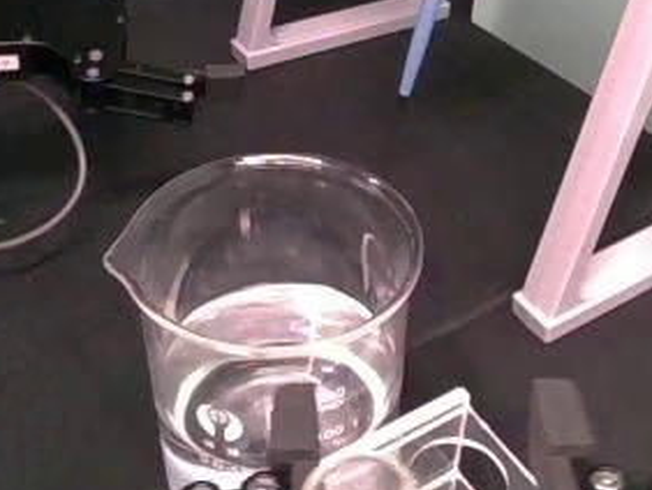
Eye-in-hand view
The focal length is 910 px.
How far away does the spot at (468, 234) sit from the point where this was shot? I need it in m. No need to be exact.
0.48 metres
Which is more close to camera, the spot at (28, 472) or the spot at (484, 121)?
the spot at (28, 472)
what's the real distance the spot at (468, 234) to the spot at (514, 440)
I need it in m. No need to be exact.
0.13 metres
